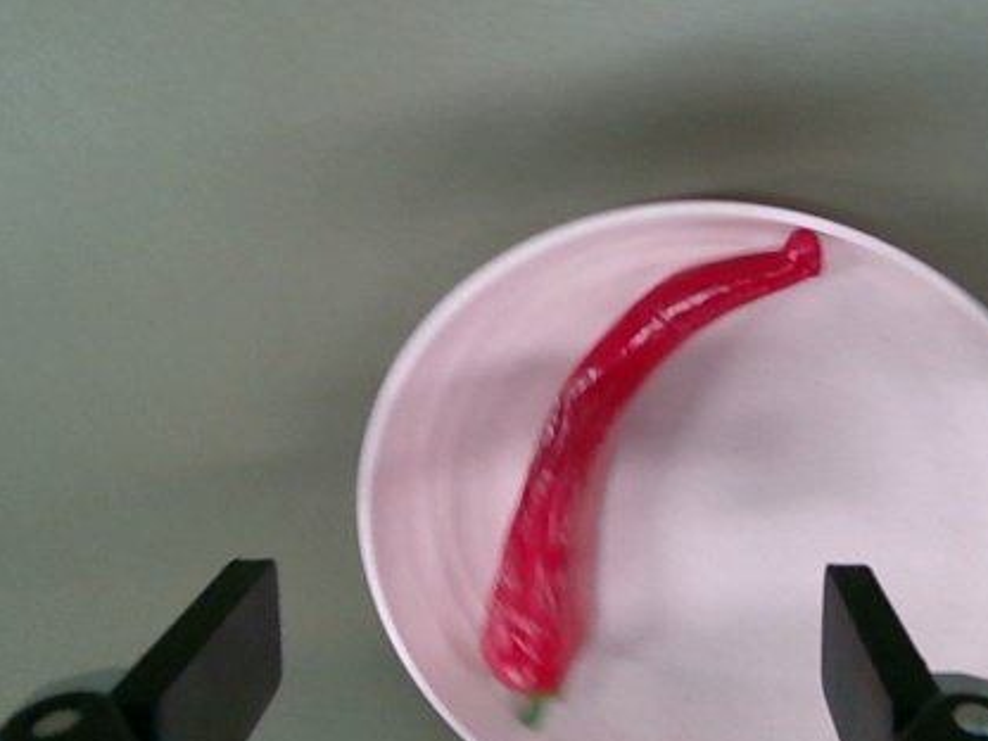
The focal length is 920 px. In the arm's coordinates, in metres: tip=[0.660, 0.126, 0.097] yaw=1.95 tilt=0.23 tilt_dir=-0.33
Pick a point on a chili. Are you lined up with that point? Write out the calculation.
Chili: at (568, 445)
Spot straight below the gripper: (622, 384)
Error right in the image ≈ -0.014 m
Error up in the image ≈ -0.016 m
Image right, in the arm's axes = (cos(yaw), sin(yaw)) = (cos(1.95), sin(1.95)) = (-0.370, 0.929)
Image up, in the arm's axes = (-sin(yaw), cos(yaw)) = (-0.929, -0.370)
Move = error right × image right + error up × image up = -0.014 × (-0.370, 0.929) + (-0.016) × (-0.929, -0.370) = (0.020, -0.007) m
Goal = tip + move = (0.660, 0.126) + (0.020, -0.007) = (0.680, 0.119) m
Length of the move = √(0.020² + (-0.007)²) = 0.021 m
Lined up (within 0.02 m)? 0.021 ≥ 0.02, so no
